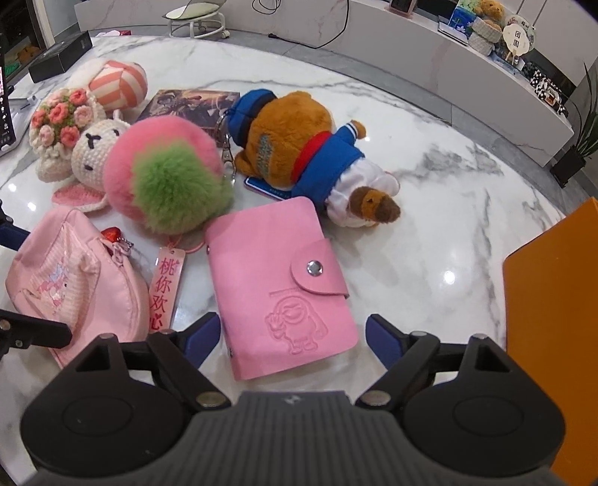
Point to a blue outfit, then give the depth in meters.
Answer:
(329,167), 0.164 meters

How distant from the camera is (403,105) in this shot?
289 mm

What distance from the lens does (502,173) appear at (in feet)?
0.877

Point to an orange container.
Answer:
(553, 318)

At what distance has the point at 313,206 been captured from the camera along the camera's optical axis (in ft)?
0.589

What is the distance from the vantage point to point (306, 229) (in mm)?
174

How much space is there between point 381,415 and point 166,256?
16.8cm

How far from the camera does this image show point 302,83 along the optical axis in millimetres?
281

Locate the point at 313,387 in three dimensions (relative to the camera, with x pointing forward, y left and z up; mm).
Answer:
(158, -12, -83)

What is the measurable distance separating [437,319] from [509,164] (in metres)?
1.201

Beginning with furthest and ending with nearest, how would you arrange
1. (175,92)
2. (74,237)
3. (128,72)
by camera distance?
(175,92) > (128,72) > (74,237)

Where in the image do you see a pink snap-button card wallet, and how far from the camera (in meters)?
[280,284], 0.161 meters

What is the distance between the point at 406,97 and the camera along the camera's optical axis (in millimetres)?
982

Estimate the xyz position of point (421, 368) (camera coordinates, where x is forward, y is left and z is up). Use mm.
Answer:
(69, -36, -33)

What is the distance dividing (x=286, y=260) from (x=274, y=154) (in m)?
0.070

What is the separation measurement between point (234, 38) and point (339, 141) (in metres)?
1.392

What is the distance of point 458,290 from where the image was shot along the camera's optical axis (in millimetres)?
196

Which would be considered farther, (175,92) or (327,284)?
(175,92)

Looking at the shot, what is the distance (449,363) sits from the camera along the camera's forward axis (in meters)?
0.076

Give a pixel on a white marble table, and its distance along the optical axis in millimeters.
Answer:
(441,232), 216 millimeters
